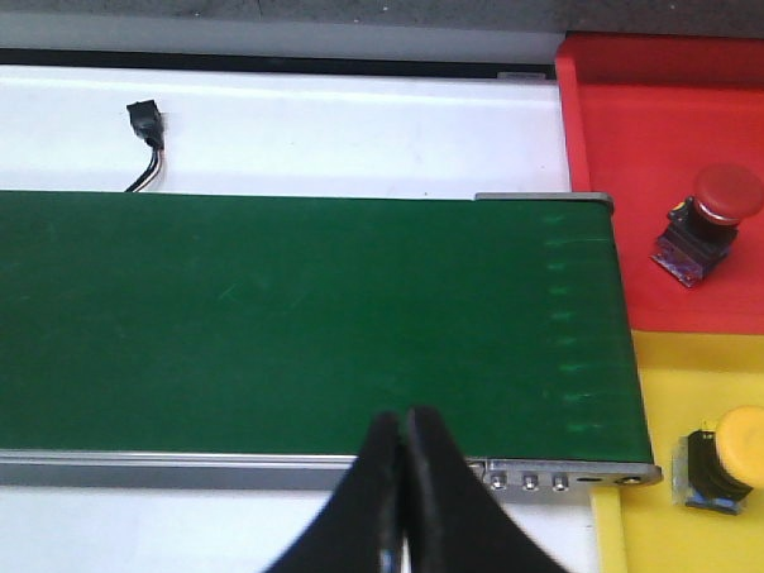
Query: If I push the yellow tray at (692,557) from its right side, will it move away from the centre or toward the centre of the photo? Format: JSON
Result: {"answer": "toward the centre"}
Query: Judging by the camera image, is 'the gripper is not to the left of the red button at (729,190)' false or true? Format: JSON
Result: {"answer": "false"}
